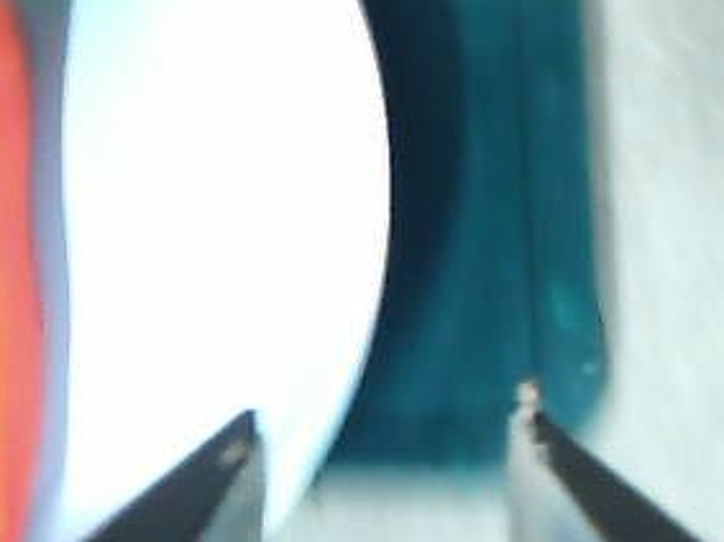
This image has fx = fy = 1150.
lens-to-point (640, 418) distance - 0.227 m
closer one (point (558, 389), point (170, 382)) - Point (558, 389)
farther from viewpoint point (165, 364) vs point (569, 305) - Point (165, 364)
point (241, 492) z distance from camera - 0.111 m
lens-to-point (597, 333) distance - 0.222 m
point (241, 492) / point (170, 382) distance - 0.154 m
